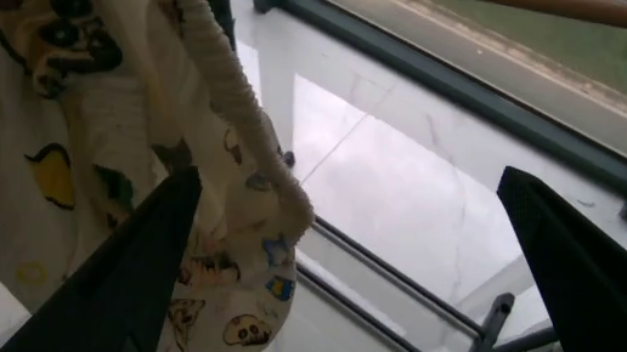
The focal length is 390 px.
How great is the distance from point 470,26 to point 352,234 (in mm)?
740

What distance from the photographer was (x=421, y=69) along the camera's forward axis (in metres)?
1.323

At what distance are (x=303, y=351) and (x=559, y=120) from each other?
1.036m

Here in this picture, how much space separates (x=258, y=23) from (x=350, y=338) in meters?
1.134

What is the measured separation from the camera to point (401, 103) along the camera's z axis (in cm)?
130.8

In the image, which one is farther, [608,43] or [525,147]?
[525,147]

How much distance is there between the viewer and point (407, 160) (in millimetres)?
1202

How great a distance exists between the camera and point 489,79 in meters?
1.282

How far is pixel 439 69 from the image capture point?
1.318 meters

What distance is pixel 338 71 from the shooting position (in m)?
1.370

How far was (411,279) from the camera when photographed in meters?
1.015

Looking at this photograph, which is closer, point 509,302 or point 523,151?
point 509,302

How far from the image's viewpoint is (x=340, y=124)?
1262mm

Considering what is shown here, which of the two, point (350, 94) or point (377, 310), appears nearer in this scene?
point (377, 310)

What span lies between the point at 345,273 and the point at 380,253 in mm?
113

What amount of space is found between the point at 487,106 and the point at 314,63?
59.7 cm

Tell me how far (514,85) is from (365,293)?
81.6 centimetres

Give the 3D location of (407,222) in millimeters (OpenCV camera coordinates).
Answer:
(268, 133, 1105)

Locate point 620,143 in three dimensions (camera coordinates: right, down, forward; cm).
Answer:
(92.4, -9.7, 115.7)

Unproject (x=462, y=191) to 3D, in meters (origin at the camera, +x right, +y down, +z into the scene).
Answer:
(0.443, 0.045, 1.156)

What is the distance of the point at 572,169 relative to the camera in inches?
47.25
